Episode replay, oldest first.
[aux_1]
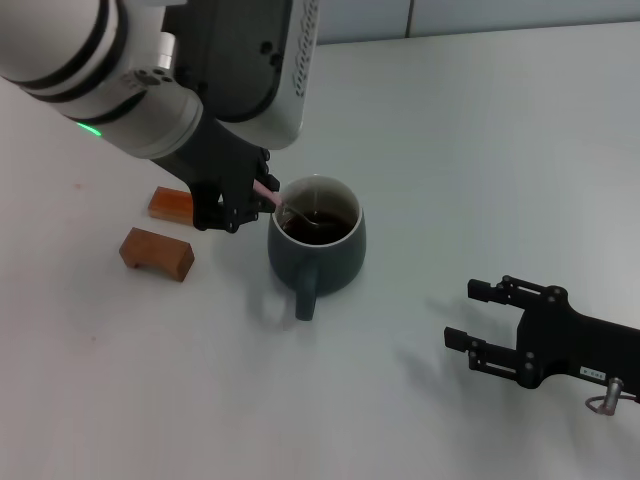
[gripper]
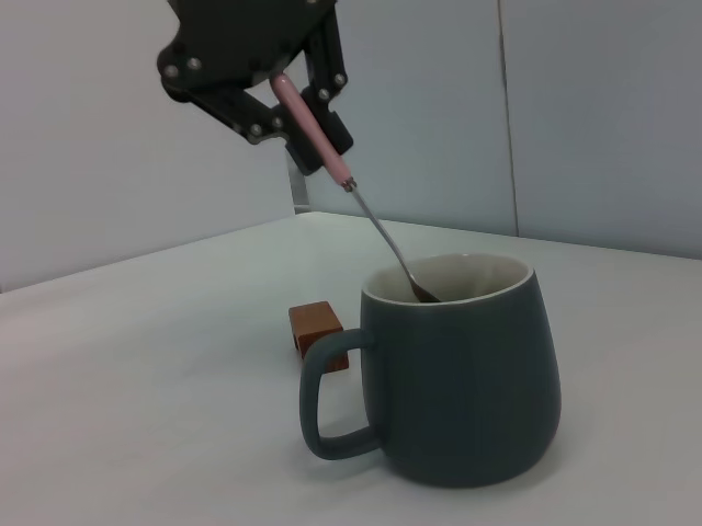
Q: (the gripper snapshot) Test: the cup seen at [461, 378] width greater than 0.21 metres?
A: no
